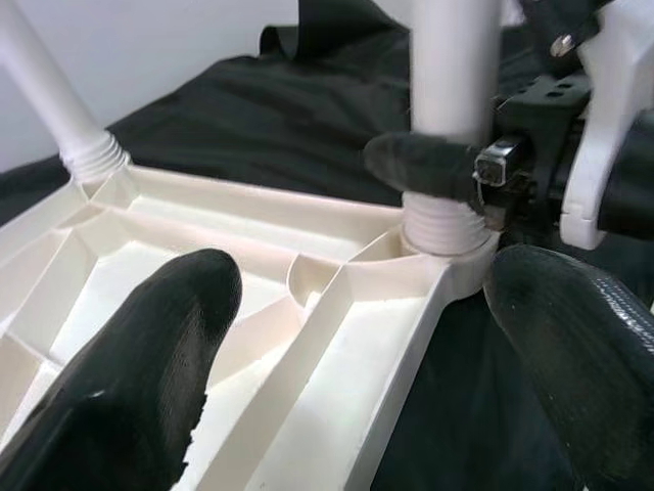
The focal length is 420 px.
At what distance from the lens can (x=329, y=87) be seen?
0.471 metres

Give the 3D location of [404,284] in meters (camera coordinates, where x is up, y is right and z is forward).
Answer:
(-0.023, 0.041, 0.229)

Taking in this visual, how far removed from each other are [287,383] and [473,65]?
6.38 inches

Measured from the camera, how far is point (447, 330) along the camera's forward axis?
0.739ft

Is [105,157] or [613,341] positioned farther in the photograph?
[105,157]

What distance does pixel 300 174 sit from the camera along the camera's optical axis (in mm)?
358

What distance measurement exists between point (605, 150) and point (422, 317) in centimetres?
10.4

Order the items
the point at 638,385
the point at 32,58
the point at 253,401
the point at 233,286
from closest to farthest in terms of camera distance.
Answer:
the point at 638,385, the point at 233,286, the point at 253,401, the point at 32,58

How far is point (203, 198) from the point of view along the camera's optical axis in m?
0.349

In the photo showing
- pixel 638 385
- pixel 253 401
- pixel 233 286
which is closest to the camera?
pixel 638 385

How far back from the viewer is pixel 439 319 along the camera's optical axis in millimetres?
230

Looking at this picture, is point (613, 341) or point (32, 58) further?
point (32, 58)

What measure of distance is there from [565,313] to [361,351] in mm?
150

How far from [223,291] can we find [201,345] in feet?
0.048

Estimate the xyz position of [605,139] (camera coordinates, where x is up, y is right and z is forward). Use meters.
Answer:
(0.034, 0.091, 0.136)

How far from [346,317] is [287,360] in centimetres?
4.8

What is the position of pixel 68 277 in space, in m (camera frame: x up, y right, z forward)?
(-0.024, -0.184, 0.290)

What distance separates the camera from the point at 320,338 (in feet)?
0.700

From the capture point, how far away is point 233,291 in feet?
0.311

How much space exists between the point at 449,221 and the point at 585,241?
6.5 cm

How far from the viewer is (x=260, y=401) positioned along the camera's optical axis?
18.0 centimetres

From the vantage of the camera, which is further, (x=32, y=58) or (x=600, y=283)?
(x=32, y=58)

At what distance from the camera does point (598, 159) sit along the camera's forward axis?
140 mm
